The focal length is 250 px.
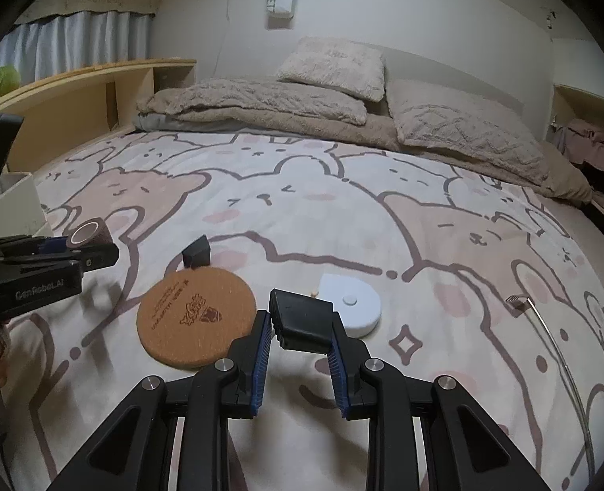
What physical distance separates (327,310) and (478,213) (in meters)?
0.42

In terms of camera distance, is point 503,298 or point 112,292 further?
point 503,298

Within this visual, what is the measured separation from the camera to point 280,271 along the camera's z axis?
21.9cm

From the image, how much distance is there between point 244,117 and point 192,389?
0.76 metres

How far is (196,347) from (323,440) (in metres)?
0.10

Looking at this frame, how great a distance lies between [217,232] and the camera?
0.27 m

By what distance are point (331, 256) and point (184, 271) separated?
0.14 m

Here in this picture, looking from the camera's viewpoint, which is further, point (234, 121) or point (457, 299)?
point (234, 121)

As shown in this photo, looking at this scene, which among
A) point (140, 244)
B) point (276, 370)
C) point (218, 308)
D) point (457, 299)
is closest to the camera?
point (276, 370)

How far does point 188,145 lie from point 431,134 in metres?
0.69

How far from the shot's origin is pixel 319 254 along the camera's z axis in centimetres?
24.3

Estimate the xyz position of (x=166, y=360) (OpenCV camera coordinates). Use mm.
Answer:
(-89, 74, 130)

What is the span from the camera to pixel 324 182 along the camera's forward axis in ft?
1.27

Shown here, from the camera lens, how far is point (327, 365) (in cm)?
14.6

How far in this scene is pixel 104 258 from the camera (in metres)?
0.14

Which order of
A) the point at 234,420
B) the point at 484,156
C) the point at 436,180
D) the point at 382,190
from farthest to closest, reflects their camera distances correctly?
the point at 484,156 > the point at 436,180 > the point at 382,190 > the point at 234,420

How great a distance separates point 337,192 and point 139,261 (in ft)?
0.93

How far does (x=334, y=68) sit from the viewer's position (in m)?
0.70

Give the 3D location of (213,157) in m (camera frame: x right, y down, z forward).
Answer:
(-0.193, -0.194, 0.490)

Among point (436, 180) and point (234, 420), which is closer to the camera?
point (234, 420)

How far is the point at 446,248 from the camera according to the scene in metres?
0.27

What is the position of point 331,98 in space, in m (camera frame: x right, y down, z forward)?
(0.096, -0.474, 0.686)

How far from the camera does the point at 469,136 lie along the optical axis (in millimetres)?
597
